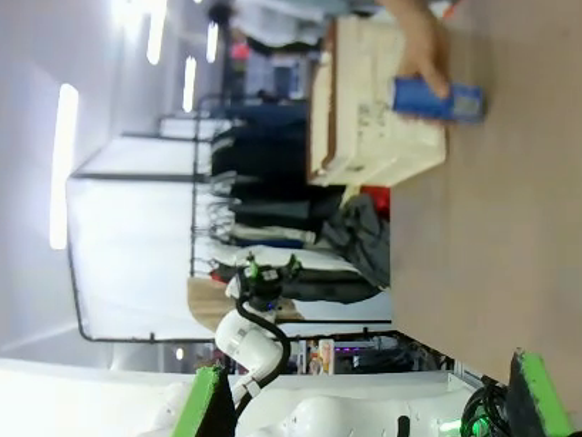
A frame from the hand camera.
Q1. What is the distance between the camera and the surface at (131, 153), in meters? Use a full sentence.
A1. Relative to the camera, the surface at (131, 153) sits at a depth of 2.714 meters.

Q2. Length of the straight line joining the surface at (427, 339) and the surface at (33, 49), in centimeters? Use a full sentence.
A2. From the surface at (427, 339) to the surface at (33, 49) it is 285.0 centimeters.

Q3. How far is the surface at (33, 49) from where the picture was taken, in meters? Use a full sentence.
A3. Along the camera's viewing axis, the surface at (33, 49) is 2.758 meters out.

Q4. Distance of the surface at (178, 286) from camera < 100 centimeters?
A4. No.

